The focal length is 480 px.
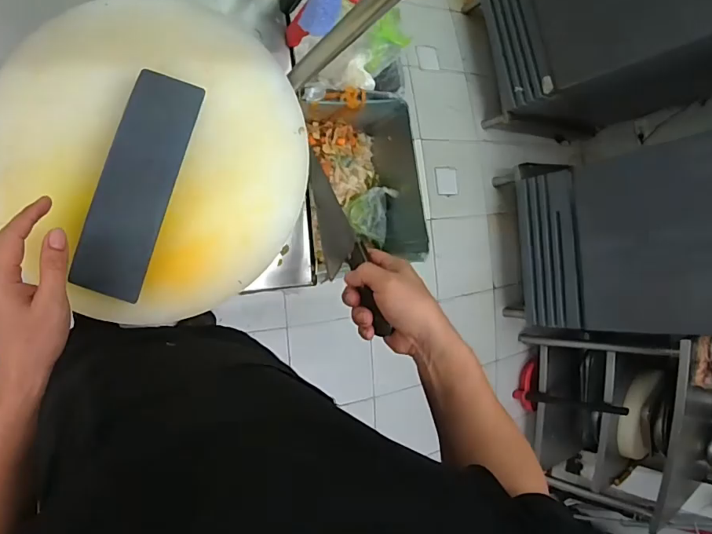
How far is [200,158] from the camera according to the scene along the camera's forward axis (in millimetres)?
465

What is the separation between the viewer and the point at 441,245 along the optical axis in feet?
5.775

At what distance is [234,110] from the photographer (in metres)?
0.480

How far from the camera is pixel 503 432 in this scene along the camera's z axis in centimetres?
43.6

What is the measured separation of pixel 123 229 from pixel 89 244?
36 mm

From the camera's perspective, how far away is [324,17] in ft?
1.746

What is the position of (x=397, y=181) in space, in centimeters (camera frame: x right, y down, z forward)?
(9.3, -18.2, 104.0)

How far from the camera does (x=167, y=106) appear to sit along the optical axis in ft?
1.371

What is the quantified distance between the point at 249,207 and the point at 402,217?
592 millimetres

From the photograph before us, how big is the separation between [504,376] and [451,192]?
75.0 cm

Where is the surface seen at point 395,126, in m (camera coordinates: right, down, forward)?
(0.093, -0.298, 1.013)

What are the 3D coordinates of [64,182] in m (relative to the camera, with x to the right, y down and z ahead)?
(-0.263, -0.075, 0.377)

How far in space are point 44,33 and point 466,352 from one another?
1.789ft

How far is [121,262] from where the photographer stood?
40.5 cm

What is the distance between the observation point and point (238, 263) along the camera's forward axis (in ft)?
1.623

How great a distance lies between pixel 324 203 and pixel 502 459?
36.5 cm

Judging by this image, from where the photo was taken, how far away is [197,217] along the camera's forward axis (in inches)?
18.42
